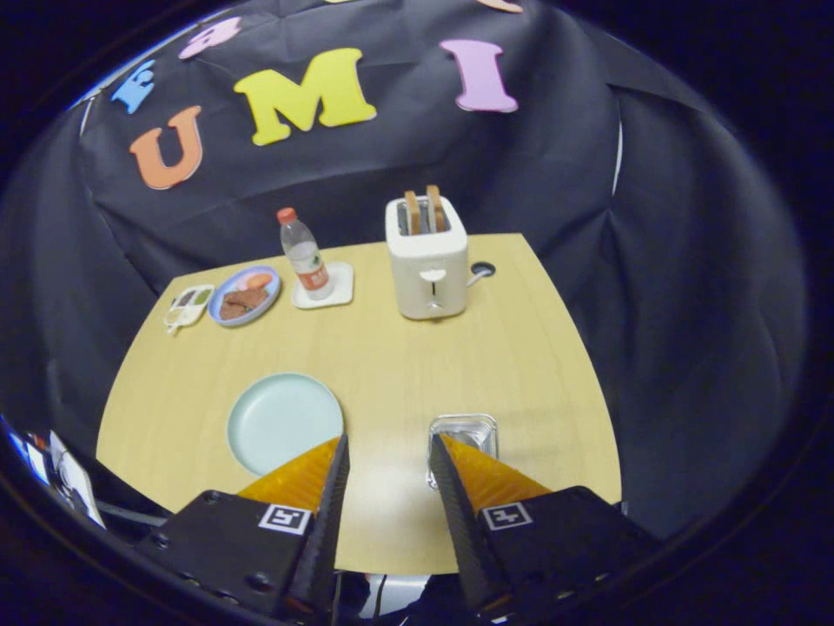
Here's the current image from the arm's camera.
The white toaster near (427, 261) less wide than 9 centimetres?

no

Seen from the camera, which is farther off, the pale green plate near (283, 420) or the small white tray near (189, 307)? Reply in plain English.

Given the pale green plate near (283, 420) and the small white tray near (189, 307), the farther one from the lens is the small white tray.

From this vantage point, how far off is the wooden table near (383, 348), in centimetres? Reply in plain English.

The image puts the wooden table near (383, 348) at a depth of 48.0 centimetres.

